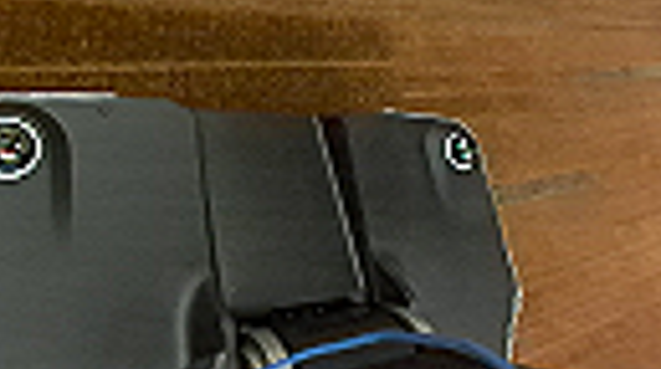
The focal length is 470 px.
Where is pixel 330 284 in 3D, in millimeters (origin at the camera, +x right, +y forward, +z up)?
(-1, 538, -115)

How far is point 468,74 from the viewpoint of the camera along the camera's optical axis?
3.243 feet

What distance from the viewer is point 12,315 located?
0.370 meters

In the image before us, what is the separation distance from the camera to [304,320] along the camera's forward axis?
1.440ft

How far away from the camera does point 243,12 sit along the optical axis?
853mm

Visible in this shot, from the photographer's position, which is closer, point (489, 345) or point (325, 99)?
point (489, 345)

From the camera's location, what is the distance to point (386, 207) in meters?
0.578

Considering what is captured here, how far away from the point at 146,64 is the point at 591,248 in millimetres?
1107

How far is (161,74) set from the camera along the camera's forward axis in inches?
30.04

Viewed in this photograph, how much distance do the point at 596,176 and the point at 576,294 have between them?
314mm

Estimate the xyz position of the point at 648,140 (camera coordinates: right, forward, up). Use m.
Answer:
(0.894, 1.398, 0.124)

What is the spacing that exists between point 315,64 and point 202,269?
1.877ft

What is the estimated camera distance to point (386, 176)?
59.2 cm

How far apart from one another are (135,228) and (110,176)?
0.055 metres

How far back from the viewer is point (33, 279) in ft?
1.251

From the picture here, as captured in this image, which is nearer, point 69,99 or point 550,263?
point 69,99

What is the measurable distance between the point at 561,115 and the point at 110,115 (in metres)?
1.105

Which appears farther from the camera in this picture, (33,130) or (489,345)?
(489,345)

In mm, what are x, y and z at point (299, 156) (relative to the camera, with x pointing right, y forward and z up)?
(-40, 584, 36)

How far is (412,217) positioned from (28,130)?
1.412 feet

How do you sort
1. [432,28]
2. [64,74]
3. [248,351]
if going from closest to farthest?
1. [248,351]
2. [64,74]
3. [432,28]

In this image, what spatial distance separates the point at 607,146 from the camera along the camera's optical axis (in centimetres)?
128.8

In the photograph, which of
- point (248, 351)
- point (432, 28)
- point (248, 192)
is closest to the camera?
point (248, 351)
